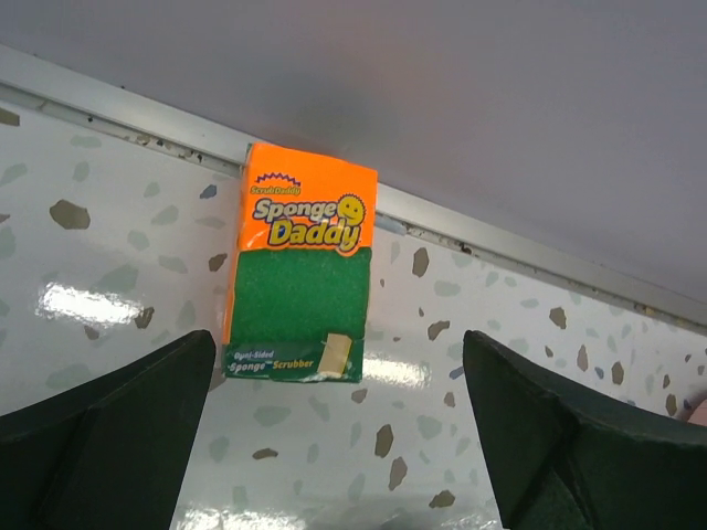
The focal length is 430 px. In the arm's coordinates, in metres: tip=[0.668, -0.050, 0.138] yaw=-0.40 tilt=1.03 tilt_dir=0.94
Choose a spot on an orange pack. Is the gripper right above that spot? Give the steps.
Orange pack: at (303, 199)
Going straight down, the gripper lands at: (293, 336)
Offset right in the image ≈ 0.003 m
Offset up in the image ≈ 0.068 m
Image right, in the arm's axes = (cos(yaw), sin(yaw)) = (cos(-0.40), sin(-0.40)) = (0.921, -0.389)
Image up, in the arm's axes = (-sin(yaw), cos(yaw)) = (0.389, 0.921)
Move = offset right × image right + offset up × image up = 0.003 × (0.921, -0.389) + 0.068 × (0.389, 0.921) = (0.029, 0.061) m
Target = tip + move = (0.668, -0.050) + (0.029, 0.061) = (0.697, 0.011) m
Length of the move = √(0.029² + 0.061²) = 0.068 m
Lined up (within 0.02 m)? 0.068 ≥ 0.02, so no
